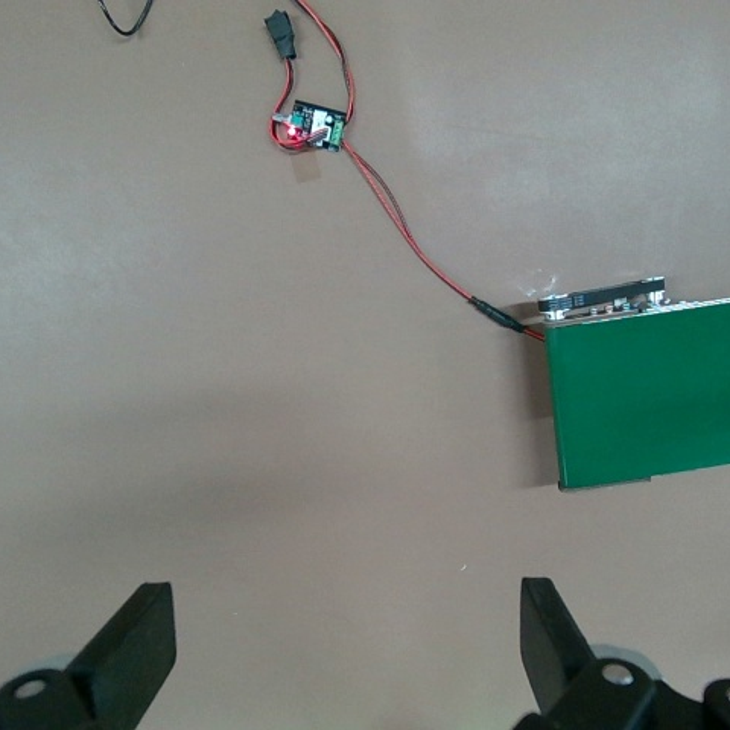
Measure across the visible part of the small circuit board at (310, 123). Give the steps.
Actual size: about 4.8 cm
Edge pixels: (291, 119), (343, 132)
Size in pixels = sqrt((343 - 291)^2 + (132 - 119)^2) = 54 px
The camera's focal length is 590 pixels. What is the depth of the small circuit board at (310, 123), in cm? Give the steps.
Distance = focal length * actual size / size in pixels = 590 * 4.8 / 54 = 52.4 cm
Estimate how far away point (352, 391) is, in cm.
58.9
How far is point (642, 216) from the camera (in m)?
0.56
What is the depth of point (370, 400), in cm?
59.1
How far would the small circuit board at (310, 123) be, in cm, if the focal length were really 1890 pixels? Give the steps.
Distance = focal length * actual size / size in pixels = 1890 * 4.8 / 54 = 168.0 cm
